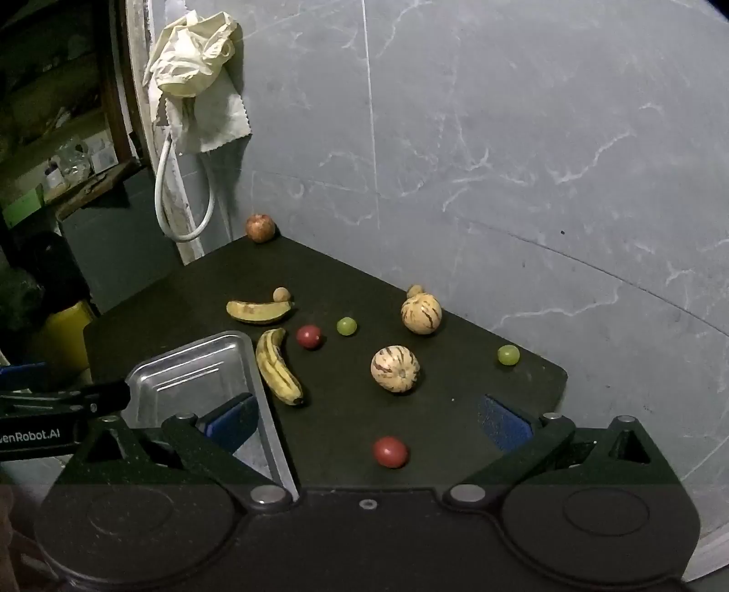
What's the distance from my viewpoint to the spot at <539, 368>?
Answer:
0.386 meters
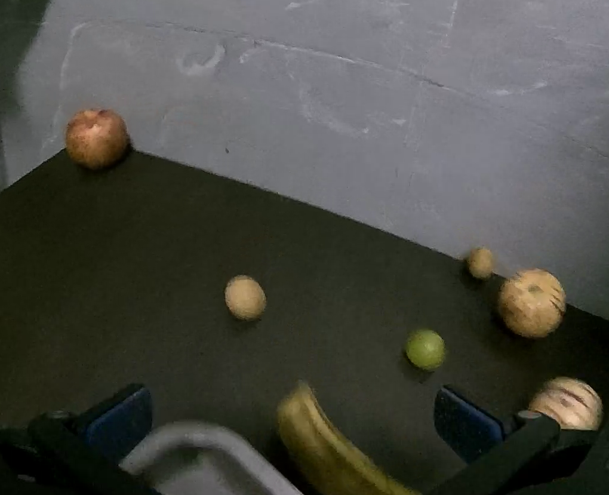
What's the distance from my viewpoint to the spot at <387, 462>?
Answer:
0.234 meters
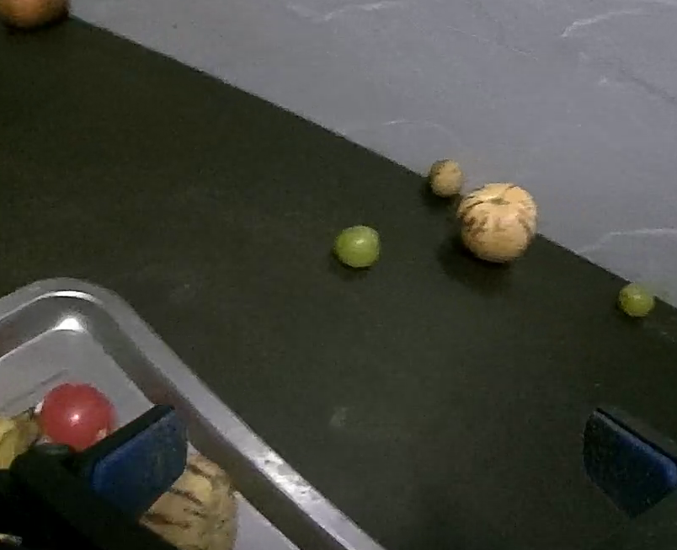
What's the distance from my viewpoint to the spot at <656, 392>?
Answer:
0.377 meters
